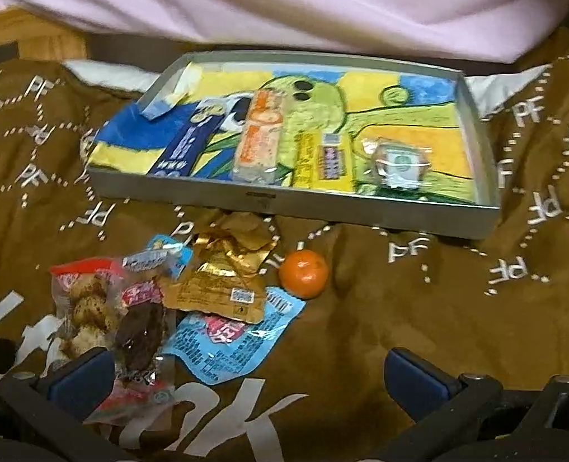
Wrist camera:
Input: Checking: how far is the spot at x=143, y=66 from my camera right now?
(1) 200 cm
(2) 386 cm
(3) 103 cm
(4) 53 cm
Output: 4
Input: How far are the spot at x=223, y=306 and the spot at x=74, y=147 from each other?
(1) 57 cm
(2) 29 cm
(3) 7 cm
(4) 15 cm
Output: 2
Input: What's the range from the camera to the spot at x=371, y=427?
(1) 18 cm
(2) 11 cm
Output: 1
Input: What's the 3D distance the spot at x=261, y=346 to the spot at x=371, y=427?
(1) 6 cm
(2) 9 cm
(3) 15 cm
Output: 2
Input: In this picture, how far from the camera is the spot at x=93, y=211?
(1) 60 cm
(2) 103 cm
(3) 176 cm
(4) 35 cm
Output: 4
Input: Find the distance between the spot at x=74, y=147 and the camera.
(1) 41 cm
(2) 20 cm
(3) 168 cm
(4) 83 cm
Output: 1
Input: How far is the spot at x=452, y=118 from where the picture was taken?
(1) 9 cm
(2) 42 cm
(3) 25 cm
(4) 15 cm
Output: 2
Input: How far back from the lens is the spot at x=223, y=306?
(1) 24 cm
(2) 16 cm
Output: 1
